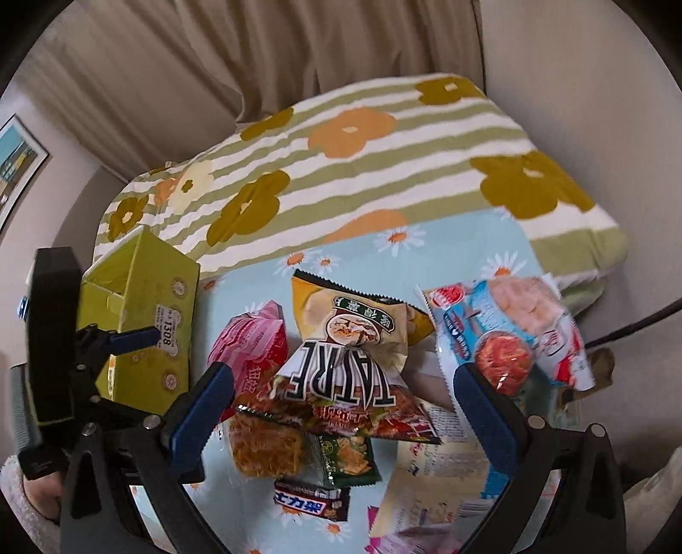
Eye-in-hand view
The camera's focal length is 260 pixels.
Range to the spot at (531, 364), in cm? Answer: 11.7 cm
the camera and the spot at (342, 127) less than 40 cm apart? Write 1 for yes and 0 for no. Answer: 0
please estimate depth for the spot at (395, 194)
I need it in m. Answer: 0.522 m
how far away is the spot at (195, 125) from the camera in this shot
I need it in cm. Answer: 104.3 cm
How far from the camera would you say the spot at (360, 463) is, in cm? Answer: 19.3 cm
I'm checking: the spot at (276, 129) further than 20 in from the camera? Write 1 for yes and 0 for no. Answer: 1
